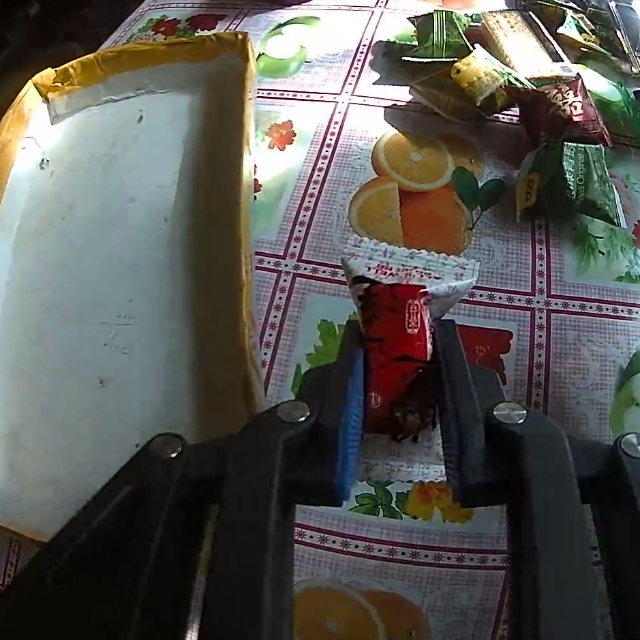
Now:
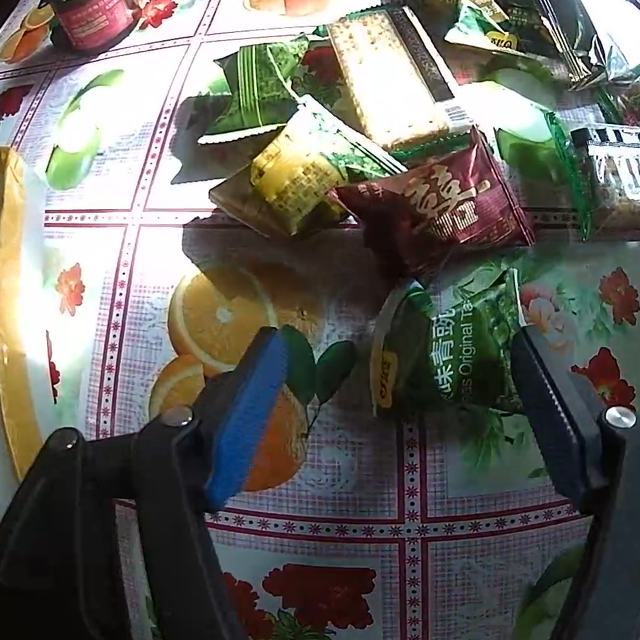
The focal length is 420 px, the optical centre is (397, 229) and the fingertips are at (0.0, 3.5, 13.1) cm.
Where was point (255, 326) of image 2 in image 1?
[438, 166]
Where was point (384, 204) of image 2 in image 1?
[531, 96]
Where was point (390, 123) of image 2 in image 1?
[526, 68]
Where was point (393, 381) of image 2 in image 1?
[536, 188]
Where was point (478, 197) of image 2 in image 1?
[583, 103]
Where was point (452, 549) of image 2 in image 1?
[567, 321]
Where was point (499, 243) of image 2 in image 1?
[592, 136]
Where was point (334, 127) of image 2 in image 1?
[497, 62]
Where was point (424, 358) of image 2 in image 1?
[558, 171]
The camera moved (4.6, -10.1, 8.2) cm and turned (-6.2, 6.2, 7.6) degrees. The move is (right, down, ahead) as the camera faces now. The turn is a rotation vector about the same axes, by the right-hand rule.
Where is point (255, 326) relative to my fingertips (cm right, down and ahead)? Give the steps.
Same point in image 1: (438, 166)
Lens distortion: small
Corrected for the turn = (438, 166) rotated by (6.2, -6.2, -7.6) degrees = (381, 117)
Disparity in y = 117 - 326 = -209 px
Pixels from centre = 117 - 229 = -112 px
Depth = (focal length · move down - pixels from centre · move ahead) / disparity = (420 · (-10.1) - (-112) · 8.2) / (-209) = (-4242 - (-918.4)) / (-209) = -3323.6 / (-209) = 15.9 cm
Right of the camera ≈ -5.7 cm
Down from the camera ≈ 3.9 cm
Offset = (right, down, depth) - fingertips = (-5.7, 3.9, 15.9) - (0.0, 3.5, 13.1) = (-5.7, 0.4, 2.8) cm
Between the fingers? no
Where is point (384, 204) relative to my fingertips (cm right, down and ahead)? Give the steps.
Same point in image 1: (531, 96)
Lens distortion: too large to triangulate
Depth by eye ≈ 14.1 cm
Right of the camera = (x - centre x) · depth / focal length = (384 - 397) · 14.1 / 420 = -0.4 cm
Down from the camera = (y - centre y) · depth / focal length = (204 - 229) · 14.1 / 420 = -0.8 cm
Offset = (right, down, depth) - fingertips = (-0.4, -0.8, 14.1) - (0.0, 3.5, 13.1) = (-0.4, -4.3, 1.0) cm
Between the fingers? no
